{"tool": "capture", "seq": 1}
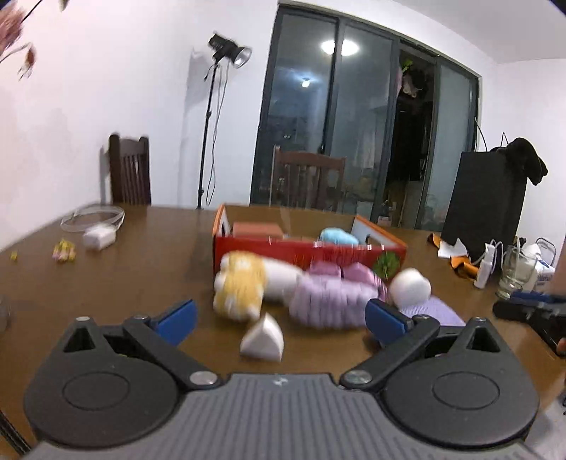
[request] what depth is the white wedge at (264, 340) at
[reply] about 9.5 inches
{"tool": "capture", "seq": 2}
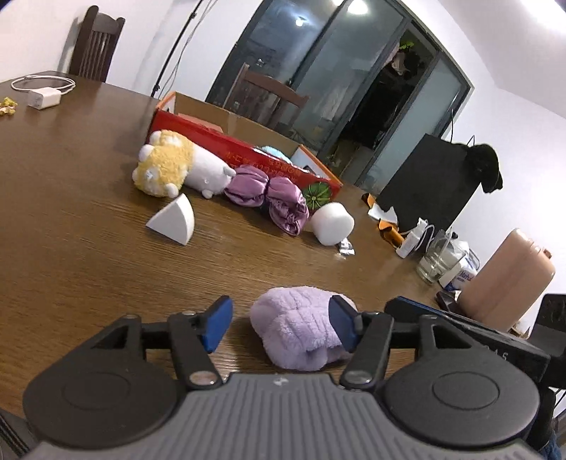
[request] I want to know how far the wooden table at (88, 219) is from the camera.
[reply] about 7.4 inches
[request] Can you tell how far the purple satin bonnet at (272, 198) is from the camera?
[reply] about 13.4 inches
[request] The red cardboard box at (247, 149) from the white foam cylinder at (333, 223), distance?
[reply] about 6.4 inches
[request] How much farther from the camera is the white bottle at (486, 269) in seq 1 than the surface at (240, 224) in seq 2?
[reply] 5.0 inches
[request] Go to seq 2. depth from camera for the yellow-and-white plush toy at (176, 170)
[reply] about 9.9 inches
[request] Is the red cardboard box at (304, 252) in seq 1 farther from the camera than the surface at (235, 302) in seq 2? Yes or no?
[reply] yes
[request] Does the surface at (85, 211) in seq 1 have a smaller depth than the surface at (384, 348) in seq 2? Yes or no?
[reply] no
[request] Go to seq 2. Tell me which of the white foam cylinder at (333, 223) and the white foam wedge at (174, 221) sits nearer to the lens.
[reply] the white foam wedge
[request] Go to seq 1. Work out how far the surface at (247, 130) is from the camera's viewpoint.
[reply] about 76.4 inches
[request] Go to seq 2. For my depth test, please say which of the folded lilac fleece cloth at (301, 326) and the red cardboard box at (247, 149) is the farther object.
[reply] the red cardboard box
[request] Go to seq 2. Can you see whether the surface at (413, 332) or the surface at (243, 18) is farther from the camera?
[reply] the surface at (243, 18)
